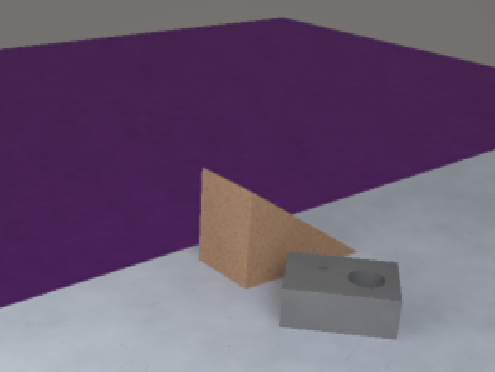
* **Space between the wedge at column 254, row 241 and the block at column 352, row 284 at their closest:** 1.6 centimeters
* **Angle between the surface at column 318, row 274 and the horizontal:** 1°
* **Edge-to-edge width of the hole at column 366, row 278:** 3.3 centimeters
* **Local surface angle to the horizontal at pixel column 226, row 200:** 90°
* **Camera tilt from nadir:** 69°
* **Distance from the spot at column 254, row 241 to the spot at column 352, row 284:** 10.2 centimeters
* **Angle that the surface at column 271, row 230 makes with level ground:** 90°
